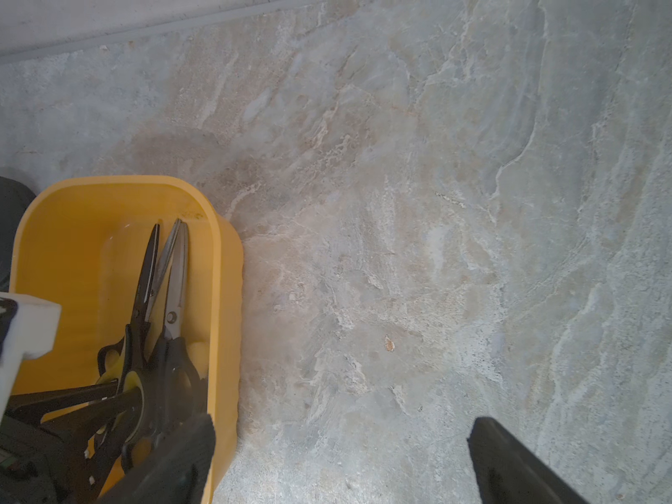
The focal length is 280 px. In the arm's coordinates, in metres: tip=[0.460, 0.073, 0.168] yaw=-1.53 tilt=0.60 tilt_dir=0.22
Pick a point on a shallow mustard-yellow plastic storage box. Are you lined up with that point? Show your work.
Shallow mustard-yellow plastic storage box: pixel (85, 226)
Going straight down, the gripper lands at: (363, 352)
Error right in the picture: about -0.243 m
Error up in the picture: about 0.102 m
Picture right, in the arm's axes = (cos(yaw), sin(yaw)) = (cos(-1.53), sin(-1.53)) = (0.041, -0.999)
Picture up, in the arm's axes = (-sin(yaw), cos(yaw)) = (0.999, 0.041)
Move = error right * picture right + error up * picture up = -0.243 * (0.041, -0.999) + 0.102 * (0.999, 0.041) = (0.092, 0.247) m
Goal = tip + move = (0.460, 0.073) + (0.092, 0.247) = (0.552, 0.320) m
Length of the move = sqrt(0.092^2 + 0.247^2) = 0.264 m
Lined up (within 0.02 m)? 0.264 >= 0.02, so no
